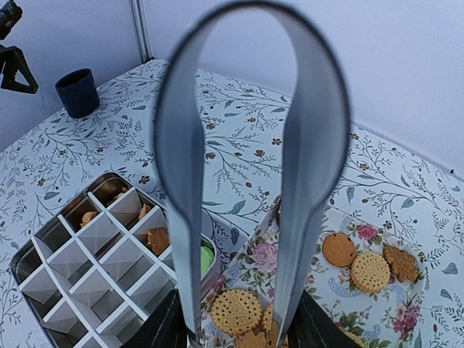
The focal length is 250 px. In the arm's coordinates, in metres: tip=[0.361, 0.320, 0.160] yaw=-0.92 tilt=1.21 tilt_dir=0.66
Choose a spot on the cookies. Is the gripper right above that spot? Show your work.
Cookies: pixel (235, 310)
Where the gripper would land: (240, 335)
Error right in the image ≈ -0.003 m
Error up in the image ≈ 0.025 m
Image right, in the arm's axes = (cos(yaw), sin(yaw)) = (cos(-0.92), sin(-0.92)) = (0.606, -0.796)
Image up, in the arm's axes = (-sin(yaw), cos(yaw)) = (0.796, 0.606)
Move = error right × image right + error up × image up = -0.003 × (0.606, -0.796) + 0.025 × (0.796, 0.606) = (0.018, 0.018) m
New position = tip + move = (0.361, 0.320) + (0.018, 0.018) = (0.379, 0.338) m
Distance to move = √(0.018² + 0.018²) = 0.025 m
Lined up (within 0.02 m)? 0.025 ≥ 0.02, so no
